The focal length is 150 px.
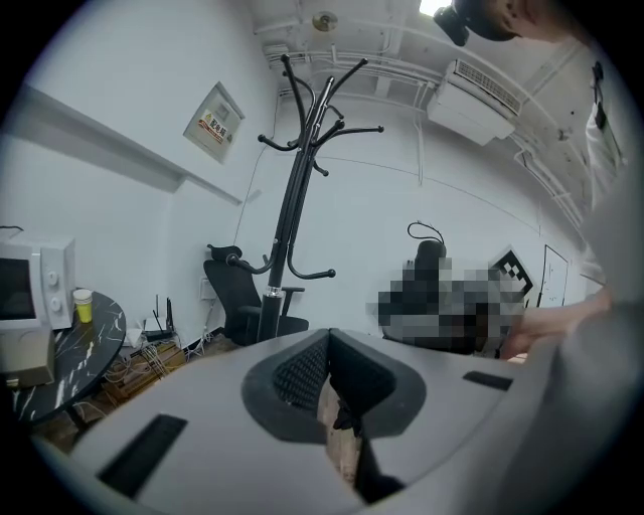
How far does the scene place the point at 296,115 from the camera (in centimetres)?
145.5

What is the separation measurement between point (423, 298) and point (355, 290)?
1.275 m

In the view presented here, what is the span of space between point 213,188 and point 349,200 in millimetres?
1209

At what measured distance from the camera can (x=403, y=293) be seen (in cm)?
17.5

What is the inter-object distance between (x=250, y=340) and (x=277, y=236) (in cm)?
82.5

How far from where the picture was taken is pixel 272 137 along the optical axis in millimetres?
1474

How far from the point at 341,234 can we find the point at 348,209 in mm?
253

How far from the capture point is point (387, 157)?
1.372 meters

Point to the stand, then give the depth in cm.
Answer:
[295, 201], 34.6 cm

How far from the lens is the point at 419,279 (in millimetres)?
173

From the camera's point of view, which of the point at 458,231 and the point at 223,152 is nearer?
the point at 223,152

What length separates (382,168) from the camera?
137.7 cm

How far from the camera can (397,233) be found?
53.52 inches

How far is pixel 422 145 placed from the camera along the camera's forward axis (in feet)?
4.274

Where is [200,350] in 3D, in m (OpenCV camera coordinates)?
(-1.096, 0.837, 0.987)

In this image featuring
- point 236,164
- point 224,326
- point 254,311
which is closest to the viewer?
point 254,311

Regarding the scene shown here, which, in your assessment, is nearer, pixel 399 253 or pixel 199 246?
pixel 199 246

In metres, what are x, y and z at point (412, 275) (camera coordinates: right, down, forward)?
(0.113, 0.025, 0.182)
